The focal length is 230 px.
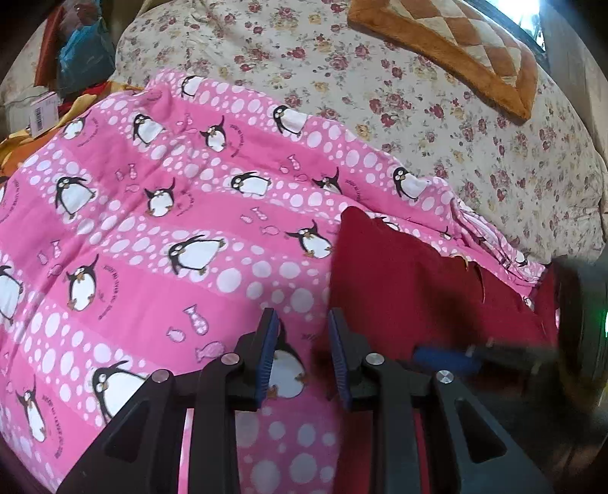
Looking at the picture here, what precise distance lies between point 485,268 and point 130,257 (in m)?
0.497

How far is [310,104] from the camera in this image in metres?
0.309

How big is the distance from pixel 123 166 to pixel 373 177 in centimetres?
33.5

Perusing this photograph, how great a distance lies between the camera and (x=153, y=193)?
0.775ft

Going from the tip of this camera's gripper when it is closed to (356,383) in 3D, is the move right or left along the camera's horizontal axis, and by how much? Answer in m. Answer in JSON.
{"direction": "right", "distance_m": 0.019}

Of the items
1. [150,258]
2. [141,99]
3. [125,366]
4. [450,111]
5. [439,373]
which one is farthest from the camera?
[450,111]

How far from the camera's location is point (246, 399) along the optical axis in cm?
6.5

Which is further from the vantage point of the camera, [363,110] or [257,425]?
[363,110]

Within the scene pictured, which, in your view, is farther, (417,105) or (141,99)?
(417,105)

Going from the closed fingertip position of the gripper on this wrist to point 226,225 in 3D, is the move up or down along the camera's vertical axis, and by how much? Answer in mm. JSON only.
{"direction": "up", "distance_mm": 65}

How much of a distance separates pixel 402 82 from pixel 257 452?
47.8 centimetres

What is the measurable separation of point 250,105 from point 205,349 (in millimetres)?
322

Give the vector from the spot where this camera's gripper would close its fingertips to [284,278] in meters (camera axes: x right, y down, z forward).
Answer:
(-0.017, -0.015, 0.069)

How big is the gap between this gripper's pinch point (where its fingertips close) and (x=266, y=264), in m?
0.087

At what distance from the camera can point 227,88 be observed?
0.278m

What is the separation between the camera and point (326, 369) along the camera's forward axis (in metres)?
0.152

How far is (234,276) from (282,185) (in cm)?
16.9

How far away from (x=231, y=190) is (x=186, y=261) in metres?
0.131

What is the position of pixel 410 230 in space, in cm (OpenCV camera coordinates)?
(15.6, -3.7, 31.8)

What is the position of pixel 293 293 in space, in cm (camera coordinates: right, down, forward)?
(-0.9, 3.2, 19.1)

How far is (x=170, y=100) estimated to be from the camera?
273 millimetres

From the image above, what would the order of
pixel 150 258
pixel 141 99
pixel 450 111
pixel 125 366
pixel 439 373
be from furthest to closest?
pixel 450 111, pixel 141 99, pixel 150 258, pixel 125 366, pixel 439 373

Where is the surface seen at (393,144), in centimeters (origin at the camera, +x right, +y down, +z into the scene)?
(13.4, -16.9, 30.9)

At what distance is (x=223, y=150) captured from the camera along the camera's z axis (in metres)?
0.308

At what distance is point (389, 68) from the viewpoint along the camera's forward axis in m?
0.275

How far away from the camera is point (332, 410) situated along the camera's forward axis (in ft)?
0.430

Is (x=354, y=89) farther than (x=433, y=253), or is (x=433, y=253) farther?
(x=354, y=89)
